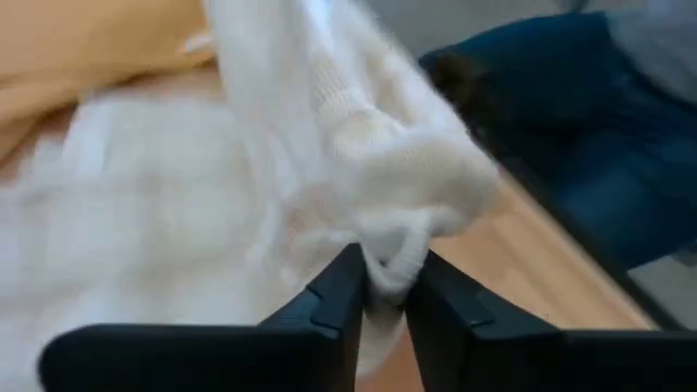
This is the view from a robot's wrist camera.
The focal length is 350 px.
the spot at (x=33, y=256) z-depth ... 23.3 centimetres
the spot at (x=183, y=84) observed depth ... 31.7 centimetres
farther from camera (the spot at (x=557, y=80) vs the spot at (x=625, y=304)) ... the spot at (x=557, y=80)
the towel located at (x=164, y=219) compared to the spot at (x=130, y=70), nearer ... the towel located at (x=164, y=219)
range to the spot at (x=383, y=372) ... 21.9 centimetres
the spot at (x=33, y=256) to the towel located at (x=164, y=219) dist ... 8.4 centimetres
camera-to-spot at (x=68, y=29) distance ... 29.5 centimetres
